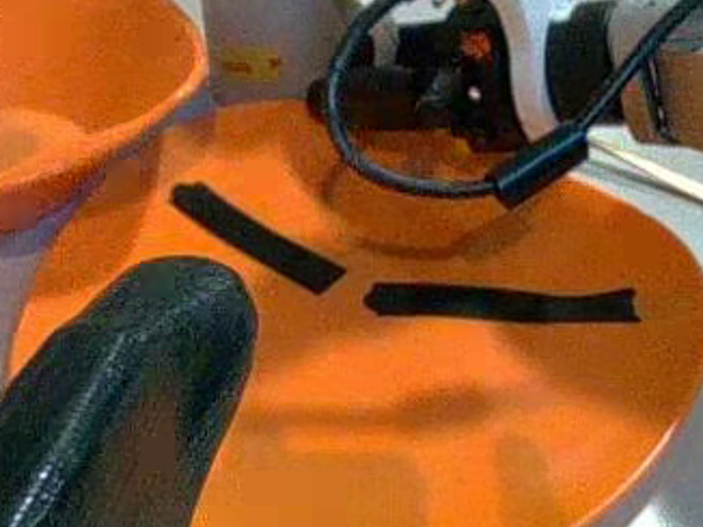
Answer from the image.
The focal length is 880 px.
Compare the depth of the surface at column 216, row 268 and the surface at column 639, row 461. Which is farther? The surface at column 639, row 461
is the camera less than 0.049 m away from the surface at column 188, row 441 No
Depth check: which is nearer the camera, the surface at column 274, row 284 or the surface at column 24, row 374? The surface at column 24, row 374
What's the depth of the surface at column 667, row 420 in this frame (metres)? Approx. 0.258 m
Can you tell how far the surface at column 24, row 417 is from the camera (metres)? Approx. 0.068 m
Between the surface at column 188, row 441 and the surface at column 639, row 461, what's the distance (metres)? Approx. 0.192 m
